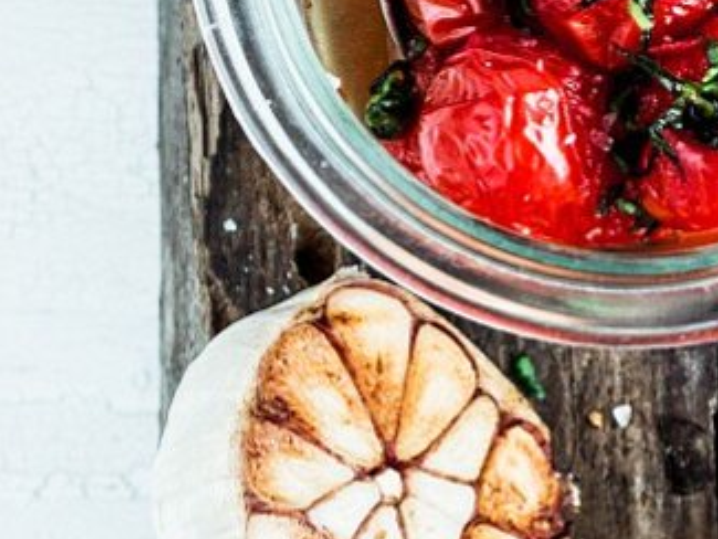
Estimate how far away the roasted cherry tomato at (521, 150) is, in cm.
60.5
